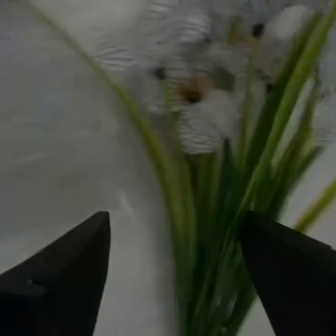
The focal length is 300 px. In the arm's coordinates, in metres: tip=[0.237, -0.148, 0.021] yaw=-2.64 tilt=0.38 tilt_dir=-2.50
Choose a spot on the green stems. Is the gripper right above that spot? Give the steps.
Green stems: at (221, 214)
Spot straight below the gripper: (149, 196)
Offset right in the picture: about 0.025 m
Offset up in the picture: about -0.005 m
Picture right, in the arm's axes = (cos(yaw), sin(yaw)) = (cos(-2.64), sin(-2.64)) = (-0.877, -0.481)
Picture up, in the arm's axes = (-sin(yaw), cos(yaw)) = (0.481, -0.877)
Move = offset right * picture right + offset up * picture up = 0.025 * (-0.877, -0.481) + (-0.005) * (0.481, -0.877) = (-0.024, -0.008) m
New position = tip + move = (0.237, -0.148) + (-0.024, -0.008) = (0.213, -0.156) m
Distance to move = sqrt((-0.024)^2 + (-0.008)^2) = 0.025 m
Lined up (within 0.02 m)? 0.025 >= 0.02, so no
